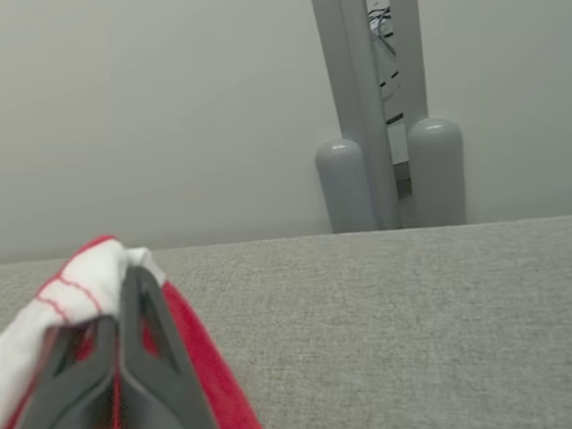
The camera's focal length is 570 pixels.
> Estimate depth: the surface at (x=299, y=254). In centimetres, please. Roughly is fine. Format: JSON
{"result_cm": 25}
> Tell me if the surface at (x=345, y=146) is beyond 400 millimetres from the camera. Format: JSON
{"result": true}
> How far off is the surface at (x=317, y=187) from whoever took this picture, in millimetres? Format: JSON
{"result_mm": 555}
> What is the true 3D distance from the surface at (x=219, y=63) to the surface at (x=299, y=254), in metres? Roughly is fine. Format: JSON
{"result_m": 0.27}
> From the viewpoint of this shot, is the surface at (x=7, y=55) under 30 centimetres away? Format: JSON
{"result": false}
